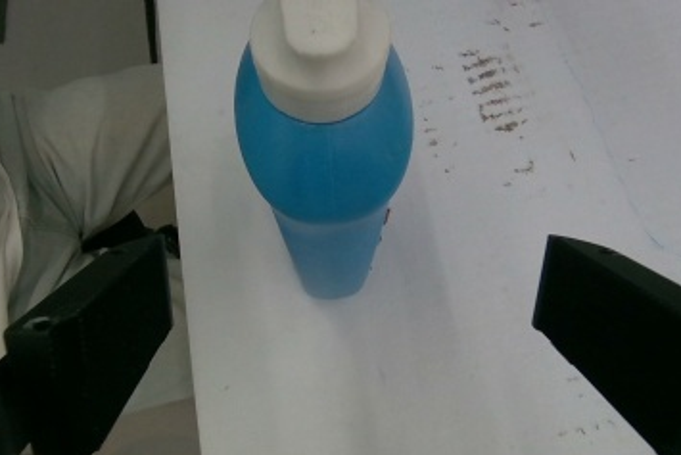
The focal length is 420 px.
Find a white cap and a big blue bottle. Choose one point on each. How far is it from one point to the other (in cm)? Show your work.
White cap: at (319, 39), depth: about 8.1 cm
Big blue bottle: at (325, 112), depth: about 9.8 cm
Difference across the image: about 1.0 cm
Depth difference = 9.8 - 8.1 = 1.7 cm
Straight-line distance = sqrt(difference across the image^2 + depth difference^2) = sqrt(1.0^2 + 1.7^2) = 2.0 cm
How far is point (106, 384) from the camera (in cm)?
7.1
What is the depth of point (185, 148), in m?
0.301
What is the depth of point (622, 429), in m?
0.236
